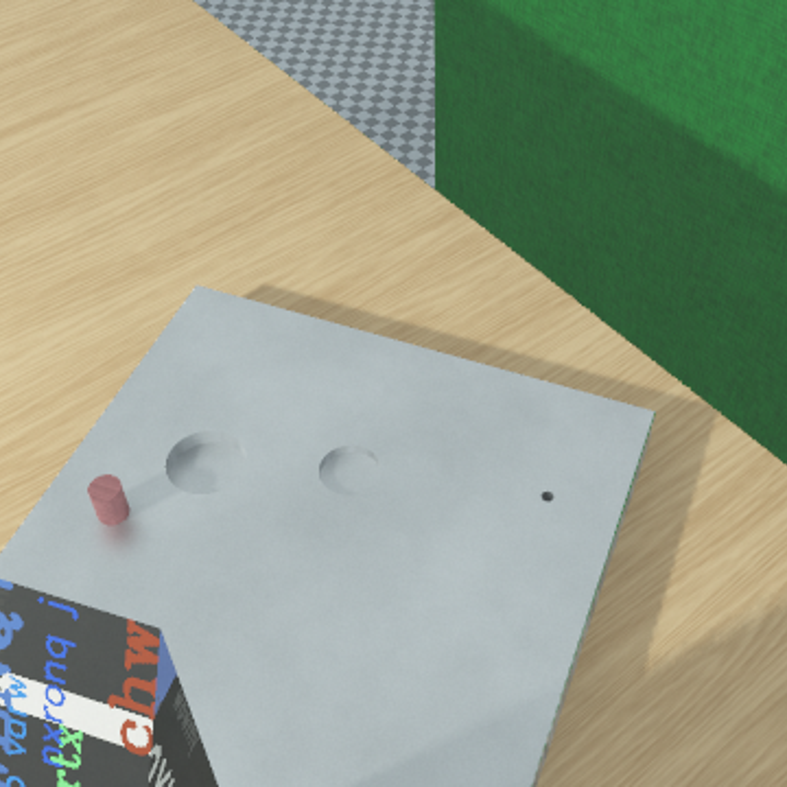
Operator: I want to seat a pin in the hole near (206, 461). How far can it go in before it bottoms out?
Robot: 7 millimeters
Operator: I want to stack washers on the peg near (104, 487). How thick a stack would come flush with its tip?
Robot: 14 millimeters
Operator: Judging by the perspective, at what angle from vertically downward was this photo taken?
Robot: 41°
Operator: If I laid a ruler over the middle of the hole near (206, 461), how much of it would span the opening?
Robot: 29 millimeters
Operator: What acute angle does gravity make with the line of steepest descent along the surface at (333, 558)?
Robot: 90°
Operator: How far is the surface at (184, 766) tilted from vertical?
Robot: 0°
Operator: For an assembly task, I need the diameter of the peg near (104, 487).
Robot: 11 millimeters
